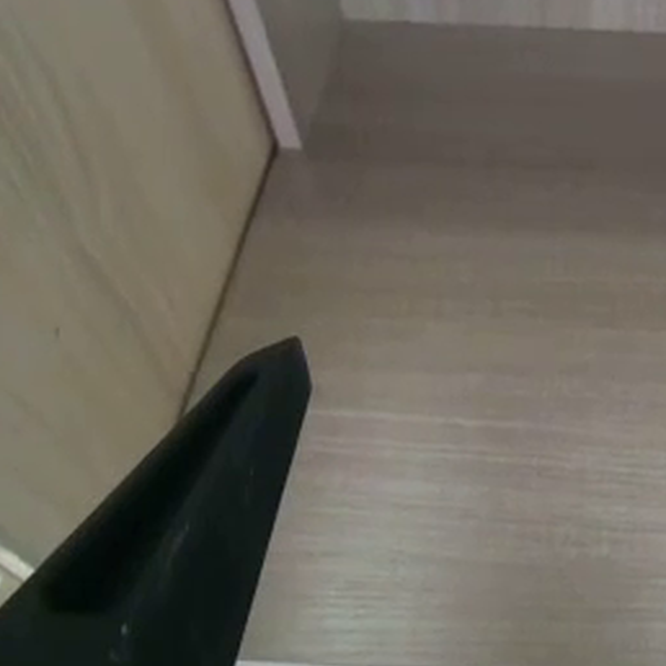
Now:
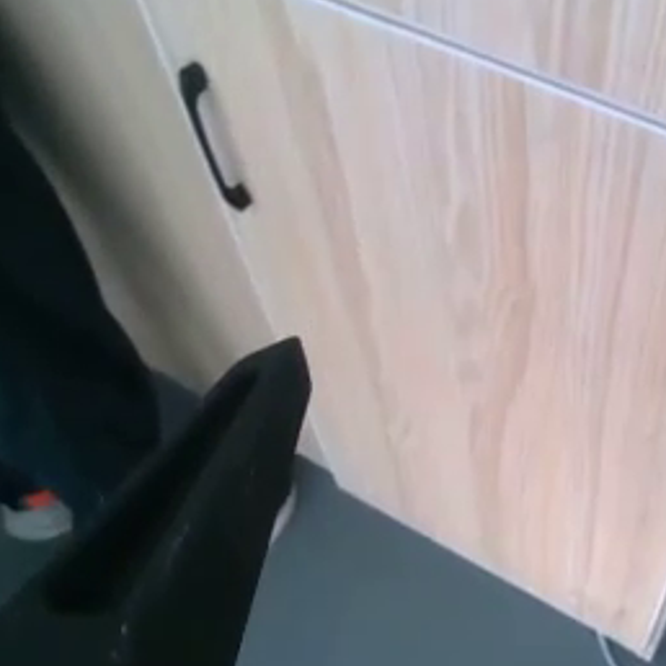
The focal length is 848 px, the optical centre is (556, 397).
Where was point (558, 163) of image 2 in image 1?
out of view
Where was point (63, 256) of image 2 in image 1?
out of view
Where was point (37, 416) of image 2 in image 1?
out of view
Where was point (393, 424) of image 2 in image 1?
out of view
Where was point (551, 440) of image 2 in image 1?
out of view
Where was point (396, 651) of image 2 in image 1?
out of view
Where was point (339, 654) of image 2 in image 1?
out of view
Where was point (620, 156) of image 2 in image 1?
out of view
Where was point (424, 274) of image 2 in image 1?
out of view
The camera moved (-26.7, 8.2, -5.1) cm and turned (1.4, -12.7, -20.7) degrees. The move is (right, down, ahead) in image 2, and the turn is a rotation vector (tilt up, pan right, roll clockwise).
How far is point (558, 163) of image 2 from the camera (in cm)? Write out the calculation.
In image 1: out of view, so can't triangulate
Depth by eye ≈ 42.9 cm
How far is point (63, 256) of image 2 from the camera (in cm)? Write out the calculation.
In image 1: out of view, so can't triangulate
Depth by eye ≈ 69.5 cm
